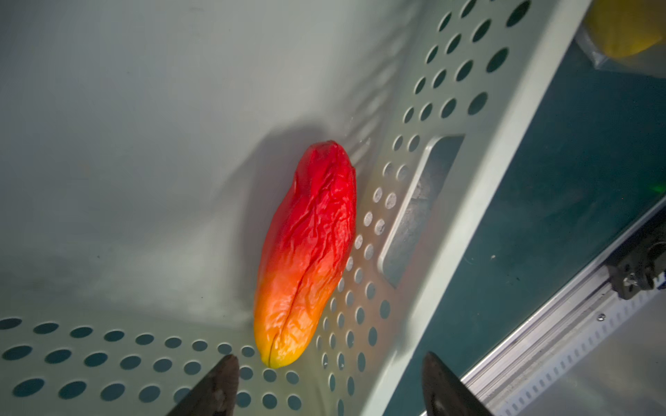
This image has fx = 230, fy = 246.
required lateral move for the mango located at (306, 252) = Left.
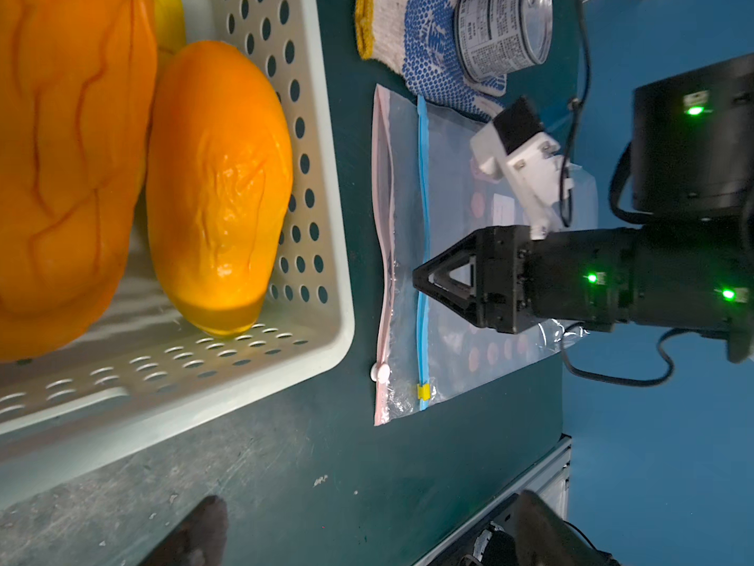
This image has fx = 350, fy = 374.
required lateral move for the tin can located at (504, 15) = Right.
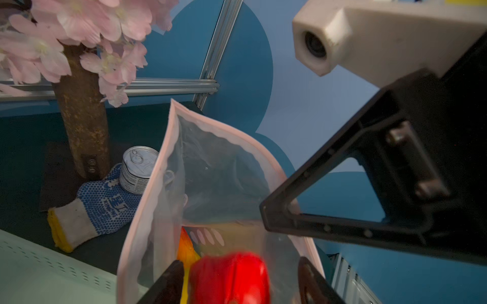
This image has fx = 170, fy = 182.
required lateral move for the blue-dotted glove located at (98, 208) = Left.
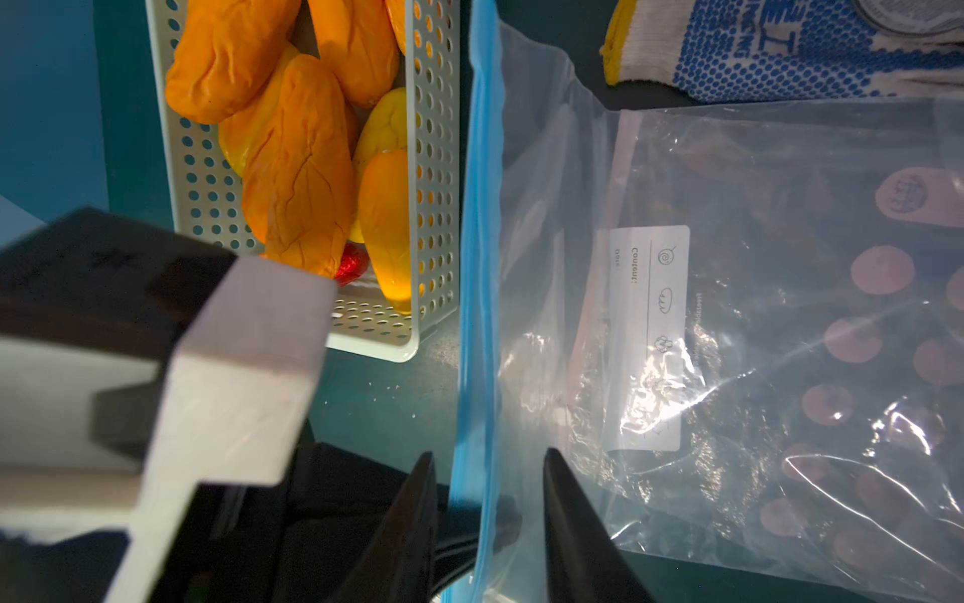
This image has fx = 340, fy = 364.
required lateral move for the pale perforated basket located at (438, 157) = Left.
